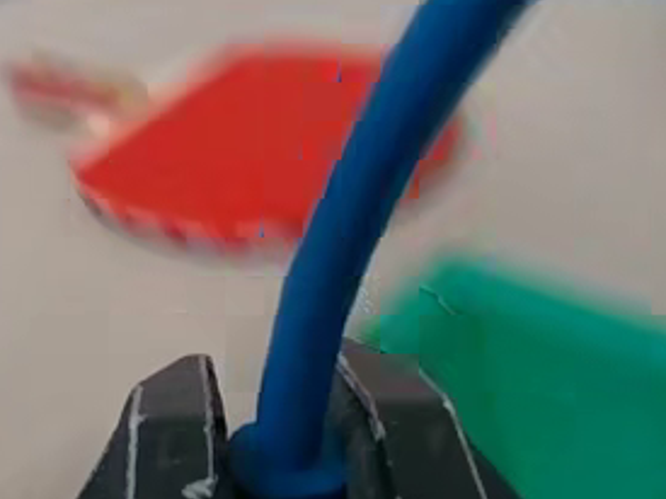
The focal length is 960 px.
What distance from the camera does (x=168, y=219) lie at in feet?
1.27

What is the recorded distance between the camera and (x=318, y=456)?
7.8cm

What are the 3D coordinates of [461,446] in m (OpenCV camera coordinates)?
(0.009, 0.015, 0.074)

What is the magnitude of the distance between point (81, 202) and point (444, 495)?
0.38 m

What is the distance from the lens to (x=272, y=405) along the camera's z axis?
0.08 meters

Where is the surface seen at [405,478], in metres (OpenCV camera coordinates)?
(0.005, 0.016, 0.070)

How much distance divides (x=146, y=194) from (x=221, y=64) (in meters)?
0.12

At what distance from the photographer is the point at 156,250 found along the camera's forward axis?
0.38m

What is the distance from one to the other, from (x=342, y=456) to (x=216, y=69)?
0.43 metres

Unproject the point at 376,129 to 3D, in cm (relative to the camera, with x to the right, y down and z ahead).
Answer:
(0.3, -0.8, 6.7)

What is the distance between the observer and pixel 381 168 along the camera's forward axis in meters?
0.07

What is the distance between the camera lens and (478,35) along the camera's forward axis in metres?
0.07

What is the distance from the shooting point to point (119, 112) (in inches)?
18.87

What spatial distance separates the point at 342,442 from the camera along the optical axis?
8.0 centimetres

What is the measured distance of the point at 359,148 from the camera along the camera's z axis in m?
0.07
